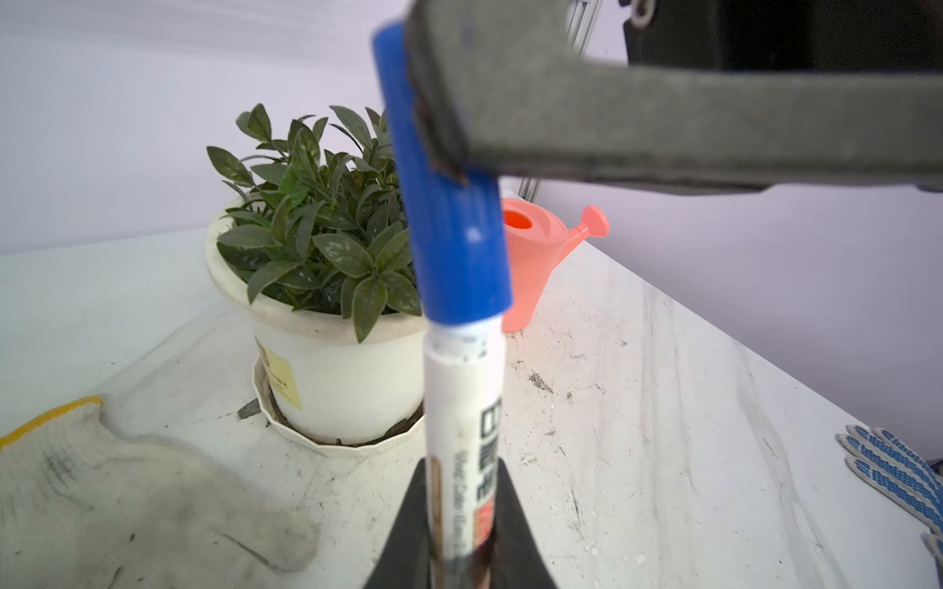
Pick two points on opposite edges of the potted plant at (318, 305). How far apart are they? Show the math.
Real size ≈ 19.4 cm
Edge pixels: (286, 137), (345, 443)
Apparent size = √((345 − 286)² + (443 − 137)²) = 312 px
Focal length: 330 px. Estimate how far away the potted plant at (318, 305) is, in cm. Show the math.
Depth = focal length × real size / apparent size = 330 × 19.4 / 312 = 20.5 cm
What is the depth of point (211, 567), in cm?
18.5
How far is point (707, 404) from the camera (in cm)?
38.2
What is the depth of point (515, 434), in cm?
29.8
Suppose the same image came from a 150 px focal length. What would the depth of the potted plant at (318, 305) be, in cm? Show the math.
Depth = focal length × real size / apparent size = 150 × 19.4 / 312 = 9.3 cm
